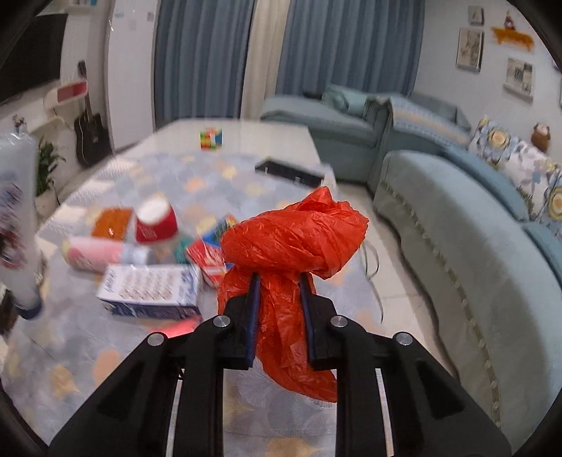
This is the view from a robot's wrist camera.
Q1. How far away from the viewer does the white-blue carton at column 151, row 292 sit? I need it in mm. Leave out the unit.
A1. 197

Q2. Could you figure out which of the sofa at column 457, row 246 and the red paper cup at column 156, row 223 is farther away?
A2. sofa

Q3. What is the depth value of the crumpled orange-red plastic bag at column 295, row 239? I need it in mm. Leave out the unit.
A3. 112

